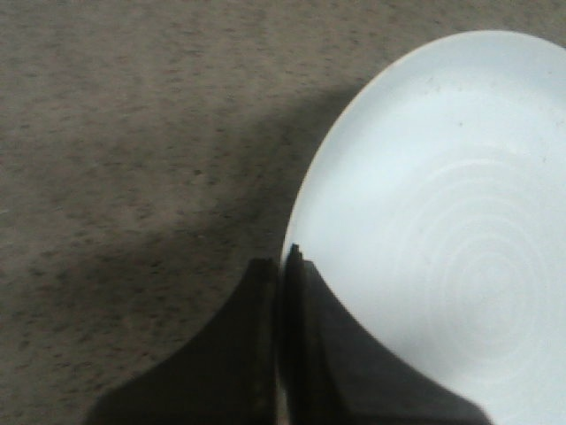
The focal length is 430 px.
Tell me how far it is between the point at [332, 66] and the point at [434, 56]. Answer in millimeters.
Answer:
96 mm
How far is the point at [378, 302] from where the picture was taken, in millimeters?
Answer:
157 mm.
How far away does the point at [33, 378] sit from the point where this was shot, in millimeters?
Answer:
Maybe 177 mm.
depth from camera for the point at [183, 166]
Answer in millimeters.
Answer:
I'd estimate 213 mm.
Is the point at [156, 308] nearer the camera than the point at [434, 56], or is it the reverse?
Answer:
That would be the point at [434, 56].
Give the 3D distance separating the point at [378, 302] and the point at [183, 166]. Answer in millimeters.
Answer:
Estimated: 113 mm.
Give the 3D distance separating the point at [156, 308] and the point at [33, 378]. Answer in millimeters.
Answer:
roughly 53 mm
